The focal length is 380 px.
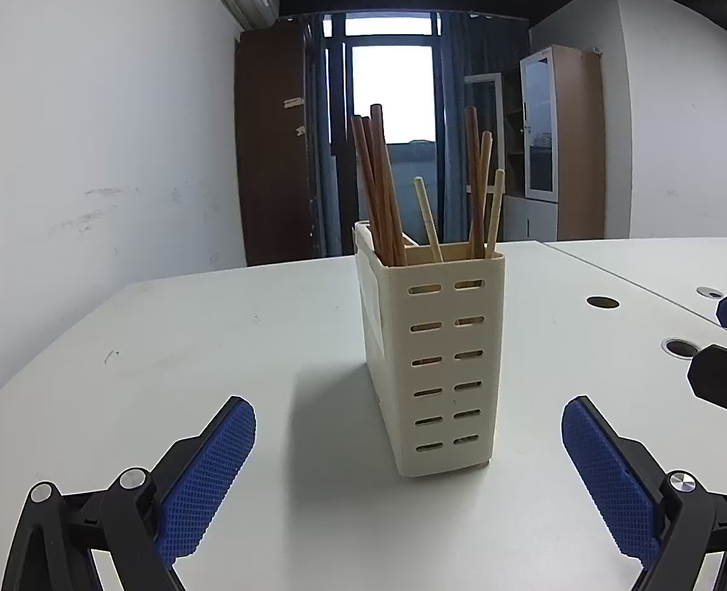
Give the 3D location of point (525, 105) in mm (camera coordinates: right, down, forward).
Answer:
(1103, -1351, 2280)

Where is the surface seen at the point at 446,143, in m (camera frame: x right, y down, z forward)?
(0.666, -1.275, 2.954)

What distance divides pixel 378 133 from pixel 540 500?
0.933ft

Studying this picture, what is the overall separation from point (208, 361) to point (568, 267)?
73.0 centimetres

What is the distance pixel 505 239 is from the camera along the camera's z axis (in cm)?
294.2

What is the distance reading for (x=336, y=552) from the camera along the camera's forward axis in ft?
0.686

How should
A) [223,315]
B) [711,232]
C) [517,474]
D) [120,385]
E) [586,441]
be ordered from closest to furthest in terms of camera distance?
[586,441] → [517,474] → [120,385] → [223,315] → [711,232]

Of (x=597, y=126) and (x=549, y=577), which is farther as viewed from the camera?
(x=597, y=126)

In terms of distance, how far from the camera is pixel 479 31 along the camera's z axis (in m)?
2.616

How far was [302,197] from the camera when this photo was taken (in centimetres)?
220.9

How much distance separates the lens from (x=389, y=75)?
2.875 meters

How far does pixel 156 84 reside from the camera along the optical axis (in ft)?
3.537

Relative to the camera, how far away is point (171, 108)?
1226 mm

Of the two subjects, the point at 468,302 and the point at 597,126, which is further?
the point at 597,126

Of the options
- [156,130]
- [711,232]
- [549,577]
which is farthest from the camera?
[711,232]

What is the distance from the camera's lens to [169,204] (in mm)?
1278

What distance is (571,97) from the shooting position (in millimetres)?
1896

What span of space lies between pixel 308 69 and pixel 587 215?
80.18 inches

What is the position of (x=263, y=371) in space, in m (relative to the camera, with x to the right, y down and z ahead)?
(-0.124, 0.093, 0.456)

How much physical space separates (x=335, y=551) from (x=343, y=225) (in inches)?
124.58

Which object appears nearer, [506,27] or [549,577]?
[549,577]

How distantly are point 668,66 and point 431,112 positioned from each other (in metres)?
1.989

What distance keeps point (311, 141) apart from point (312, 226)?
1.946 feet
